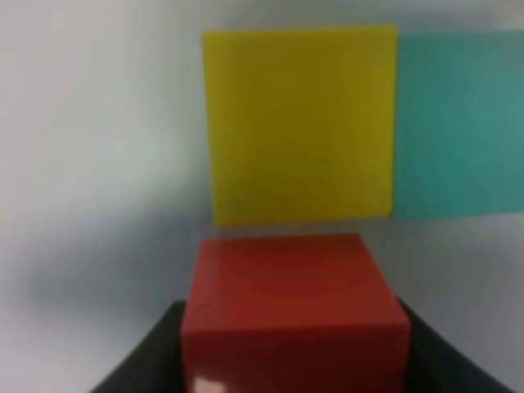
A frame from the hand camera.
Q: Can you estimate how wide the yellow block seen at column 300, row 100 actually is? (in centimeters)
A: 4.4 centimeters
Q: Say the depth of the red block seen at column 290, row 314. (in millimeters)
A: 100 millimeters
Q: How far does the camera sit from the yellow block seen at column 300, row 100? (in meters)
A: 0.114 meters
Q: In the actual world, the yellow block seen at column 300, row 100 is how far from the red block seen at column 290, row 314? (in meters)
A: 0.048 meters
